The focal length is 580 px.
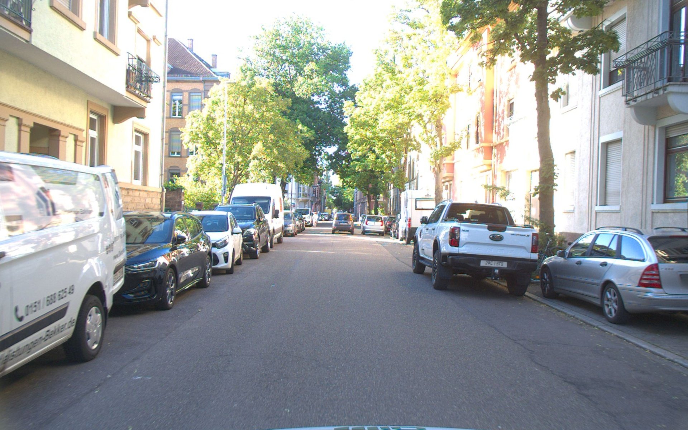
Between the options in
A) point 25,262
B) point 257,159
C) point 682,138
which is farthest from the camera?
point 257,159

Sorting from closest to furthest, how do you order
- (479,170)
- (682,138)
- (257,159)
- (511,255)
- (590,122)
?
(511,255), (682,138), (590,122), (479,170), (257,159)

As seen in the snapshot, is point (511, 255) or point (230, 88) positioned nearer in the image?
point (511, 255)

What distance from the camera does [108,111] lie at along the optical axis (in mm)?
17353

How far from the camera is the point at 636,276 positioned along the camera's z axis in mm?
8487

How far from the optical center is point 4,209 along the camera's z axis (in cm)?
435

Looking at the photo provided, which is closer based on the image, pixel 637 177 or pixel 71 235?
pixel 71 235

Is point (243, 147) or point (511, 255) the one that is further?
point (243, 147)

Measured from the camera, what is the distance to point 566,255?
35.9 ft

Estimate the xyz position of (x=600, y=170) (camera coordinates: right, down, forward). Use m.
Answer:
(7.71, -1.19, 17.77)

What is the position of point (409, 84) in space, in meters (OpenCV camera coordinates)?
(2.91, -5.85, 27.93)

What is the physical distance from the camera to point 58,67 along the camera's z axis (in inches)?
517

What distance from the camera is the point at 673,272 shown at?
815cm

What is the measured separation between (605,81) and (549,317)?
11052 millimetres

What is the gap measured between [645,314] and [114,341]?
8.26 meters

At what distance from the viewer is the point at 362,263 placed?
17.5 metres

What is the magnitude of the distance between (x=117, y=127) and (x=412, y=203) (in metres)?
16.7

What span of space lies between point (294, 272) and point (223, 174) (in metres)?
28.1

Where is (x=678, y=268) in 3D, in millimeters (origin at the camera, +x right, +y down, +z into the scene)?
(4632, 759, 8155)

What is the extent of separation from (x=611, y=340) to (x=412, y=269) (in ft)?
27.6

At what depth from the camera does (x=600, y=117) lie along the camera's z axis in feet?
58.4

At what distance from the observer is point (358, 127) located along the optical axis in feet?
135

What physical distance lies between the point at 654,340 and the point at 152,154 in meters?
18.4
